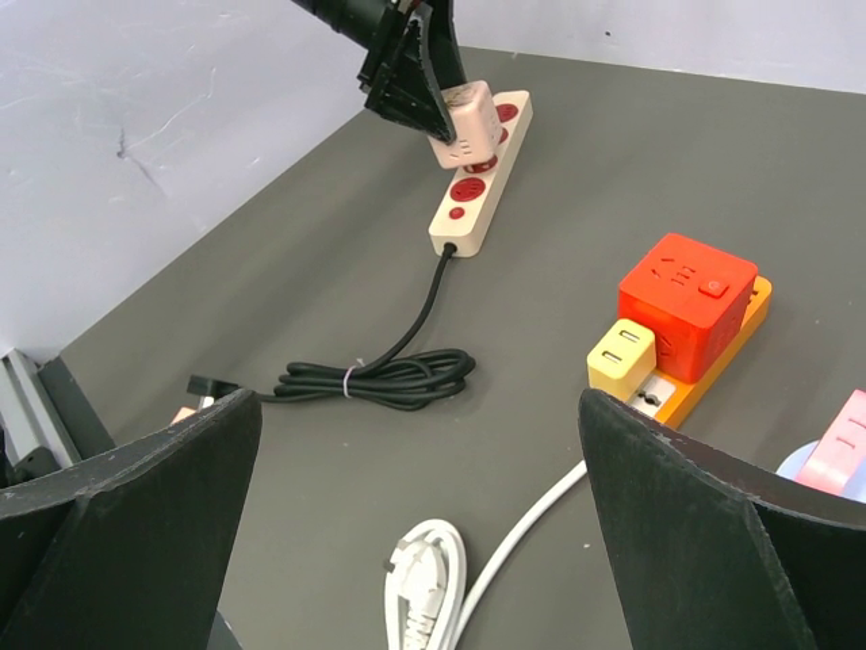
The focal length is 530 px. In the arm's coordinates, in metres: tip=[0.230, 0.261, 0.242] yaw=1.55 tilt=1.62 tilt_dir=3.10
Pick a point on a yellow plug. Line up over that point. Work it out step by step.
Yellow plug: pixel (620, 362)
Spot straight below the gripper: (531, 615)
Error right in the picture ≈ 0.079 m
Error up in the picture ≈ 0.112 m
Picture right, in the arm's axes = (cos(yaw), sin(yaw)) = (cos(1.55), sin(1.55)) = (0.021, 1.000)
Picture up, in the arm's axes = (-sin(yaw), cos(yaw)) = (-1.000, 0.021)
Move = error right × picture right + error up × picture up = 0.079 × (0.021, 1.000) + 0.112 × (-1.000, 0.021) = (-0.110, 0.081) m
New position = tip + move = (0.230, 0.261) + (-0.110, 0.081) = (0.120, 0.342) m
Distance to move = √((-0.110)² + 0.081²) = 0.137 m
Already lined up (within 0.02 m)? 0.137 ≥ 0.02, so no
